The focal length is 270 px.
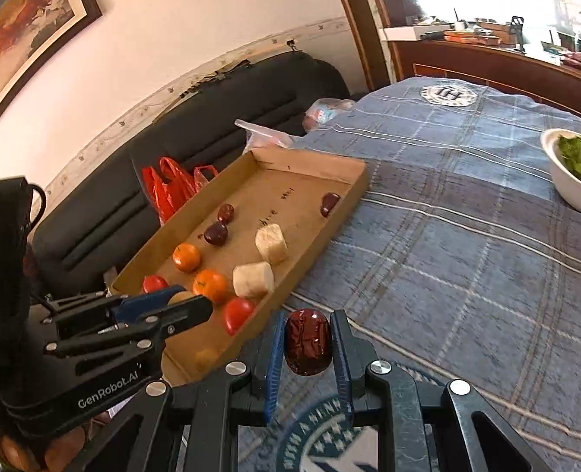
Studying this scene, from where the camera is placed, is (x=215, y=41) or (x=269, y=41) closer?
(x=215, y=41)

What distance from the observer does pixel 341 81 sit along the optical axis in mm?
1181

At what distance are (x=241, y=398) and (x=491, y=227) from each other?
26.2 cm

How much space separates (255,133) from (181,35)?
803 millimetres

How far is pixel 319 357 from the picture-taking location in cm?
10.3

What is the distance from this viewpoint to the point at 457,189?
0.252 meters

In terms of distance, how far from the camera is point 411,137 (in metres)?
0.368

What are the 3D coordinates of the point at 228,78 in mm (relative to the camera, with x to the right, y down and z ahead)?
(-301, -750, 1082)

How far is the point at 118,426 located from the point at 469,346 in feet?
0.682

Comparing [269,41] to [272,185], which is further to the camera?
[269,41]

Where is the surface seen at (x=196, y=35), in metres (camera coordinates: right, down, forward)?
(-0.487, -1.018, 1.003)

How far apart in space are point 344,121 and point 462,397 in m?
0.486

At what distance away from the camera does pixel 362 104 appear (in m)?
0.491

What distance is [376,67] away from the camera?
1173 millimetres

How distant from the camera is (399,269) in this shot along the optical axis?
8.66 inches

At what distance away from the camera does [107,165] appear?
1.004 metres

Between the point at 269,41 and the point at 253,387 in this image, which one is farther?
the point at 269,41
